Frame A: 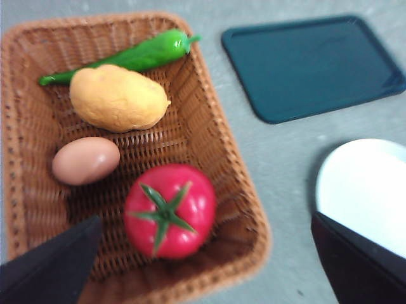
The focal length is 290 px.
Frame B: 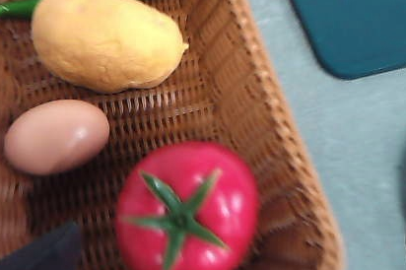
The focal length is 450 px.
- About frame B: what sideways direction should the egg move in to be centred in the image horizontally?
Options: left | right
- right
